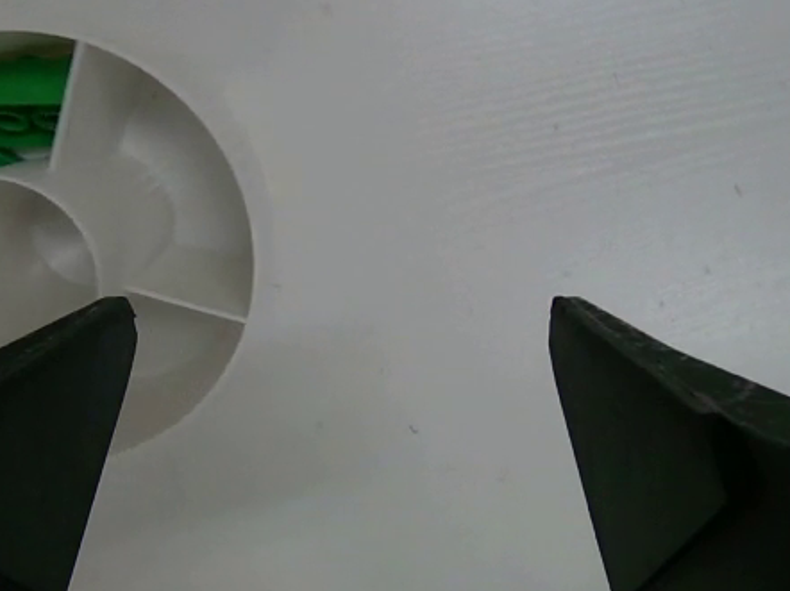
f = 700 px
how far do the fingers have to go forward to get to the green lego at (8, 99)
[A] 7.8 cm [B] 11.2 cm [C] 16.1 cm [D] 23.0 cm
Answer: B
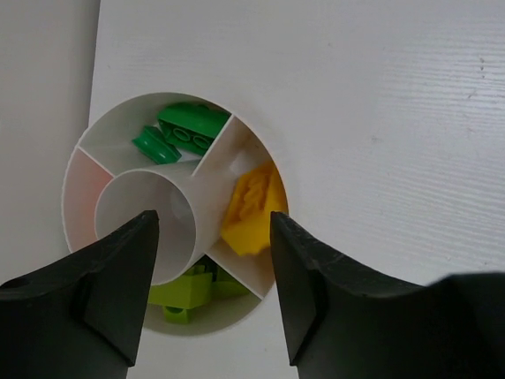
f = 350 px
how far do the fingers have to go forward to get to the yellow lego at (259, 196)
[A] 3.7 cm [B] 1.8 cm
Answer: A
